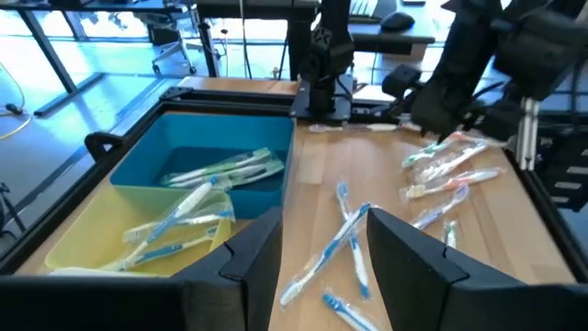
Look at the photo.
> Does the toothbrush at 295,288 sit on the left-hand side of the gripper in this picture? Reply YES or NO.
YES
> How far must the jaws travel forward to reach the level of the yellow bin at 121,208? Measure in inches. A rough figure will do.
11 in or so.
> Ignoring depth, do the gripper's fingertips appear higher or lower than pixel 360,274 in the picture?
The gripper's fingertips are higher in the picture.
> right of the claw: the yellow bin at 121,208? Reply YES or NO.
NO
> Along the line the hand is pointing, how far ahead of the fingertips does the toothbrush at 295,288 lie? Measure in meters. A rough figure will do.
About 0.19 m.
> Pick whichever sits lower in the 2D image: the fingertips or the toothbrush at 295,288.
In the 2D image, the toothbrush at 295,288 appears lower than the fingertips.
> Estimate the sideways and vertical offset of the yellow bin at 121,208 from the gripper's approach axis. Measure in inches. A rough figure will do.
Shift 10 in to the left and 6 in down.
